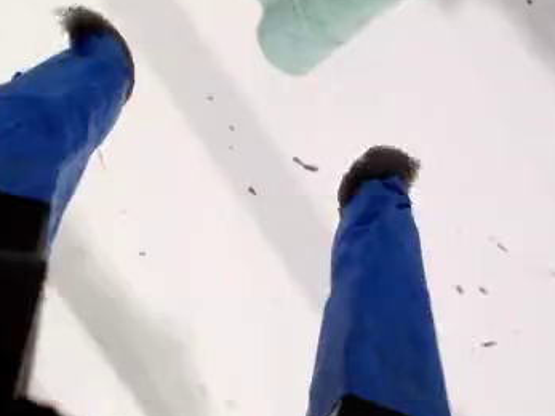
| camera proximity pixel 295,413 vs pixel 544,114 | Pixel 544,114. |
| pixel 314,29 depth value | 27.8 centimetres. |
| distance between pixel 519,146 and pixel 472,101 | 2.1 centimetres. |
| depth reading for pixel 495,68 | 25.0 centimetres. |
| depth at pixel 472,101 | 25.9 centimetres. |
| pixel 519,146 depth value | 25.6 centimetres. |
